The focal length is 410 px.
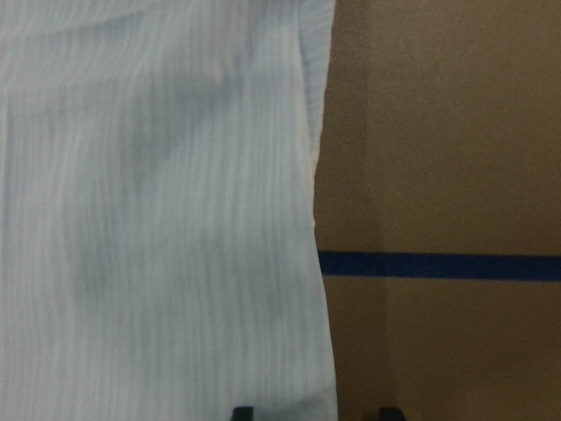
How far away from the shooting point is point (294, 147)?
15.0 centimetres

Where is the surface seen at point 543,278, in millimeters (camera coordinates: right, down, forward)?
(100, 27, 155)

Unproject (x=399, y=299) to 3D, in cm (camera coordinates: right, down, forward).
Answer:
(4.6, 3.5, 15.9)

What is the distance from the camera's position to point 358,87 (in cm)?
16.3

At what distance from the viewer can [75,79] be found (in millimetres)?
168

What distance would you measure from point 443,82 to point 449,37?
1.8 cm

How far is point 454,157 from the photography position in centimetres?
15.9

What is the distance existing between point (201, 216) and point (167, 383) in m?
0.066

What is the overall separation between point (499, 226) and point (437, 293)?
0.035 meters

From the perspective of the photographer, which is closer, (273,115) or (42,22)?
(273,115)

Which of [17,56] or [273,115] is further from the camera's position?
[17,56]

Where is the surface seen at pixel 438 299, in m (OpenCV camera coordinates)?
(0.061, 0.035, 0.158)

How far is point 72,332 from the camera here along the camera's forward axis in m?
0.162

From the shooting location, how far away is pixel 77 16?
172 millimetres

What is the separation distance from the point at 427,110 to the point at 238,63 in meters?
0.076

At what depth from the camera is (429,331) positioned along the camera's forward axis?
15.8 cm

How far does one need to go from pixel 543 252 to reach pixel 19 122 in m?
0.219

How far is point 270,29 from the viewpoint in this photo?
15.7 cm

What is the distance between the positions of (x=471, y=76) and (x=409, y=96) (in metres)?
0.025

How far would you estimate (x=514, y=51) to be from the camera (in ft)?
0.518
